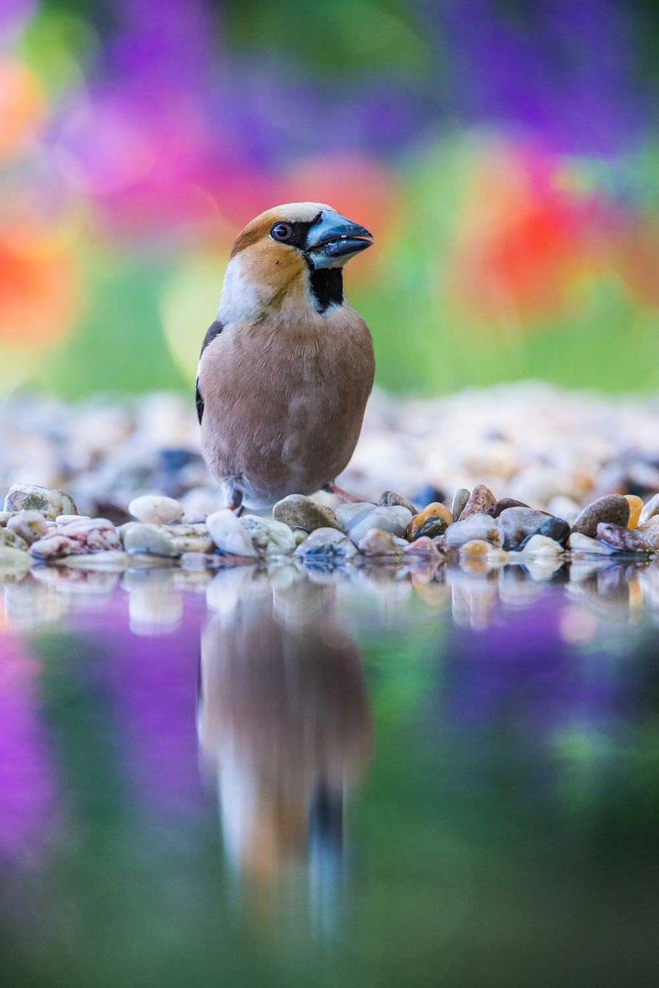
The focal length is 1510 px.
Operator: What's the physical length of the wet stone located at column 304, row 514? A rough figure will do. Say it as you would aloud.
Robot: three centimetres
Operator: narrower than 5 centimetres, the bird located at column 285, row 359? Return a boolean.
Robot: false
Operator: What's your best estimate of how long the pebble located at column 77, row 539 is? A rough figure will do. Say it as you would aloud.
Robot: three centimetres
